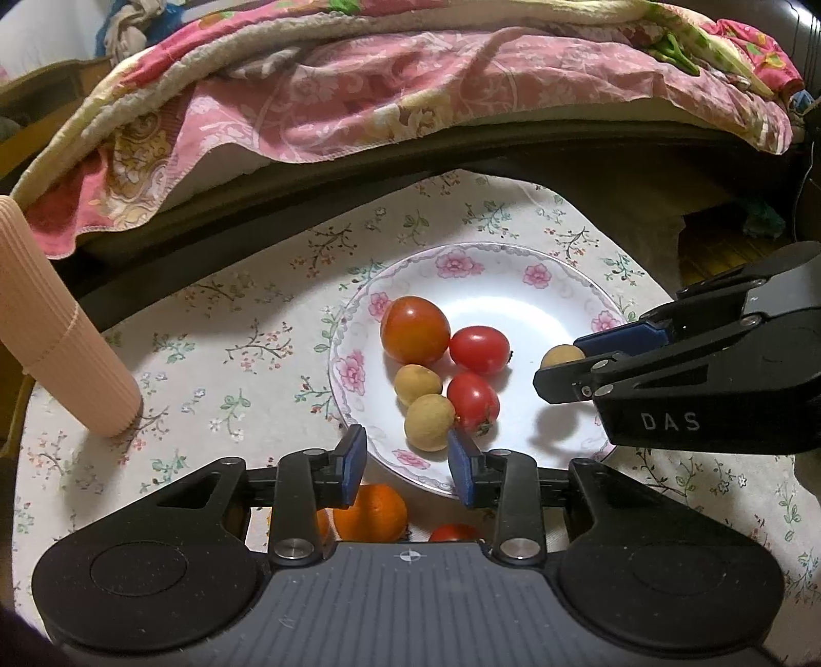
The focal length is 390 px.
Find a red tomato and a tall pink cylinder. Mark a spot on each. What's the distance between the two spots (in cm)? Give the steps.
Red tomato: pixel (480, 350), depth ≈ 21.5 cm
Tall pink cylinder: pixel (83, 357), depth ≈ 17.8 cm
Offset in the image plane ≈ 24.7 cm
Depth offset = 21.5 - 17.8 = 3.7 cm
Total distance = √(offset in the image plane² + depth offset²) = √(24.7² + 3.7²) = 25.0 cm
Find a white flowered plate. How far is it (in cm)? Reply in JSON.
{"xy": [537, 299], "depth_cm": 25.8}
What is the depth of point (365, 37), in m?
0.25
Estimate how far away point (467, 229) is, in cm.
33.2
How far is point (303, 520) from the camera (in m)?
0.07
